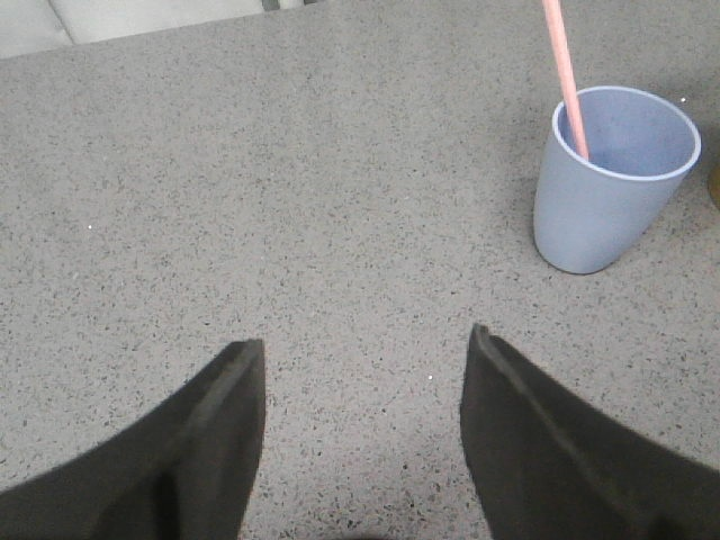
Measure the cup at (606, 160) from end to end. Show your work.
Physical span ≈ 11.7 cm
Edges: (540, 253), (653, 96)
Apparent span = sqrt((653 - 540)^2 + (253 - 96)^2) = 193 px
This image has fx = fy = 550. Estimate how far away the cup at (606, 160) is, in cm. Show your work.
Distance from the camera = focal length * physical span / apparent span = 550 * 11.7 / 193 = 33.3 cm
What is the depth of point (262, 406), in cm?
11.5
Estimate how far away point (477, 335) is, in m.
0.115
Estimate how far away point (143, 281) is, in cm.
38.5
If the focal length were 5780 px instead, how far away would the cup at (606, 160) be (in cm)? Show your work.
Distance from the camera = focal length * physical span / apparent span = 5780 * 11.7 / 193 = 350.4 cm
